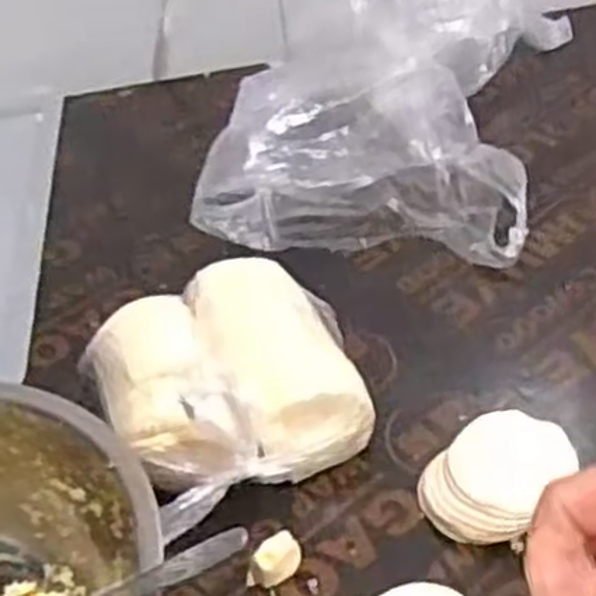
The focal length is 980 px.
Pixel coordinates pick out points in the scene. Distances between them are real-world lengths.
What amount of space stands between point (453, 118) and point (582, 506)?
37.8cm

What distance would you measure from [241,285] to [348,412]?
0.098 metres

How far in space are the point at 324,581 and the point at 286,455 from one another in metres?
0.066

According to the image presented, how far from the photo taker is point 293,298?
53.6 centimetres

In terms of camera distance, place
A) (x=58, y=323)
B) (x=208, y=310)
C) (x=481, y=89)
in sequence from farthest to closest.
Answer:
(x=481, y=89) → (x=58, y=323) → (x=208, y=310)

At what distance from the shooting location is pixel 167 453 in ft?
1.573

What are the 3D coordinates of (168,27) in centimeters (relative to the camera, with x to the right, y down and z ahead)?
(-10.4, -22.1, 83.6)

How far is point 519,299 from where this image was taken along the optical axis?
597 mm

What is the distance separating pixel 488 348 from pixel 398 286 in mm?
79

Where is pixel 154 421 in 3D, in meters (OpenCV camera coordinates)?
(-0.068, 0.060, 0.483)

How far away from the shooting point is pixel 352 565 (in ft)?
1.543

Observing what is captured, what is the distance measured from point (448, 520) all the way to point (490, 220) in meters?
0.235

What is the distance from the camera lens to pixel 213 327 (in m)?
0.523

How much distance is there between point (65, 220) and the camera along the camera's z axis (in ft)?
2.318

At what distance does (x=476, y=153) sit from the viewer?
0.639m

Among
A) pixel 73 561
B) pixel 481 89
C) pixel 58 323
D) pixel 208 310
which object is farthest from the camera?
pixel 481 89

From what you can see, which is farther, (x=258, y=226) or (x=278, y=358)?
(x=258, y=226)

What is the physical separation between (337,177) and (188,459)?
0.241m

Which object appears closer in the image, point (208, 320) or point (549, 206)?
point (208, 320)

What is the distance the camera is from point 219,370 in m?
0.499

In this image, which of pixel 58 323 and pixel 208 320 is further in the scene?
pixel 58 323

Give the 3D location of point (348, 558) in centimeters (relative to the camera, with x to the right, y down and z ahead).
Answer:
(2.5, 12.7, 47.3)

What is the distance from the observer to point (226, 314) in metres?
0.528
